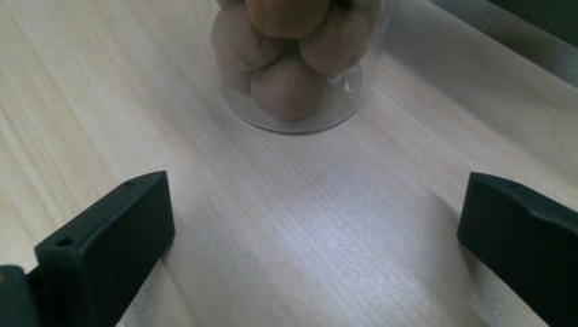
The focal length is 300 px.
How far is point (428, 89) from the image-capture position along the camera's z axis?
0.149m

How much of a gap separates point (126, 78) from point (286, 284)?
0.126 meters

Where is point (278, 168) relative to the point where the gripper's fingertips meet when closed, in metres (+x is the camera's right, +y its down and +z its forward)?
(-0.013, -0.005, 0.015)

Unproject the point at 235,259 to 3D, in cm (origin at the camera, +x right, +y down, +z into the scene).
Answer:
(-2.0, 3.5, 10.9)

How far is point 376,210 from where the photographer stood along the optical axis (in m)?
0.119

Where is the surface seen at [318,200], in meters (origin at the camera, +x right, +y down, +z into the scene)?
(0.012, 0.015, 0.121)

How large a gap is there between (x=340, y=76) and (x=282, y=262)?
73 millimetres

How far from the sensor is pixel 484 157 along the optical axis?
0.431 feet

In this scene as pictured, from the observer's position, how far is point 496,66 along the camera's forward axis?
0.521 ft

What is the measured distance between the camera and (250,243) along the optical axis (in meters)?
0.112

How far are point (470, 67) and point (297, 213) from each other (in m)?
0.125

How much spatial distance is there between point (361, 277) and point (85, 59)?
17.4 centimetres

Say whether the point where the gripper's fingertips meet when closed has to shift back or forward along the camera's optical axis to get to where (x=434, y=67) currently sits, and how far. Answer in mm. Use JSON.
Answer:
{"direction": "forward", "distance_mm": 45}

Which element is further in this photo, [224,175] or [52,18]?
[52,18]

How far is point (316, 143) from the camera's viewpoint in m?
0.133

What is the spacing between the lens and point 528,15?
0.120 metres

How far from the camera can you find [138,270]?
72 mm

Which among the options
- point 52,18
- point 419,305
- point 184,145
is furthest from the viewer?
point 52,18

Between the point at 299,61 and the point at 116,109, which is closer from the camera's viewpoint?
the point at 299,61

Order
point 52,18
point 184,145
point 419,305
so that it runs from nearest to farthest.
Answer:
1. point 419,305
2. point 184,145
3. point 52,18

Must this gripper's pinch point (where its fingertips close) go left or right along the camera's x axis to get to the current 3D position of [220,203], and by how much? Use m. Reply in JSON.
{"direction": "left", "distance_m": 0.036}

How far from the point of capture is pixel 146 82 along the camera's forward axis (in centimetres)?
14.8

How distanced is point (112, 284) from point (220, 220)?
0.180ft

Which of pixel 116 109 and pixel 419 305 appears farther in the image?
pixel 116 109

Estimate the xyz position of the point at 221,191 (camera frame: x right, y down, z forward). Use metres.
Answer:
(-0.028, 0.012, 0.122)

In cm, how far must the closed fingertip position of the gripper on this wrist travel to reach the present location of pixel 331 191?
1.5
